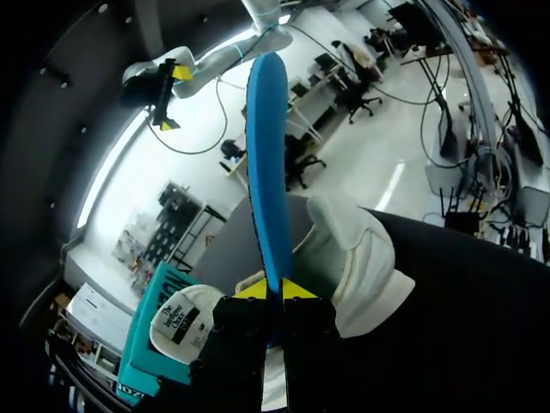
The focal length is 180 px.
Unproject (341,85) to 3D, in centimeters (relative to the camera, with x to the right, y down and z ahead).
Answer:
(128.0, -243.2, 273.2)

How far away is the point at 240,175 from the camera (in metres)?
2.74

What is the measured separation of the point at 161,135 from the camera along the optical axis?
7.898 ft

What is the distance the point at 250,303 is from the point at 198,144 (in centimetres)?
308.9

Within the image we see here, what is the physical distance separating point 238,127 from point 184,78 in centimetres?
295.6

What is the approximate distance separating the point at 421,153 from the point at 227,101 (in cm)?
297.6

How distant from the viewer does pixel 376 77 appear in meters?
2.61

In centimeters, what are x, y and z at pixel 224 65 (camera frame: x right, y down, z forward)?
(-16.7, -47.8, 43.8)

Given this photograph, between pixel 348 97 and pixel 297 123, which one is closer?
pixel 348 97

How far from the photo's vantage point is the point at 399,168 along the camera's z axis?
1.18m

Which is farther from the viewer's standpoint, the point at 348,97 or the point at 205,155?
the point at 205,155

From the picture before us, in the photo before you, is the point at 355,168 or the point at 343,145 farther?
the point at 343,145

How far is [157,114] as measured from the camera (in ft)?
0.86

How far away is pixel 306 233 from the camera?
316 millimetres

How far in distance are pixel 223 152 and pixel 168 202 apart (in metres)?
1.22

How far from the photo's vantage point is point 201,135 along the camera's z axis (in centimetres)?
265.2

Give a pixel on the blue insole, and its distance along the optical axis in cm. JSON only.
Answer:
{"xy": [265, 172], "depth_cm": 9.0}

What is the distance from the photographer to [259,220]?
0.307 feet
